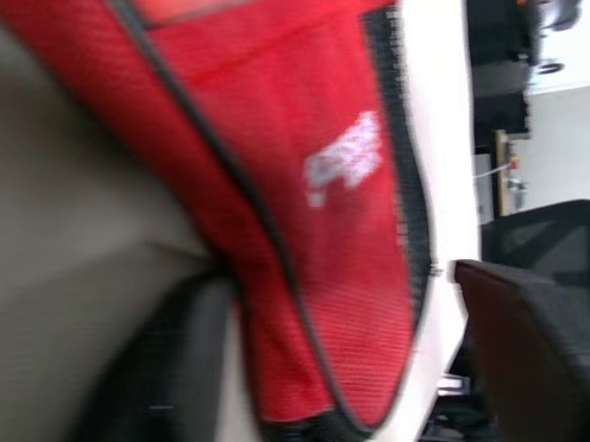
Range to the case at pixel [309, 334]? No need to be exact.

4 inches.

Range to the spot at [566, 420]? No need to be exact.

3 inches.

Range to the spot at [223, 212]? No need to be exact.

3 inches.

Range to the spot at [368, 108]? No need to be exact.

5 inches.

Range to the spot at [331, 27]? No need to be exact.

4 inches.

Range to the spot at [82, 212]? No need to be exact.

3 inches.

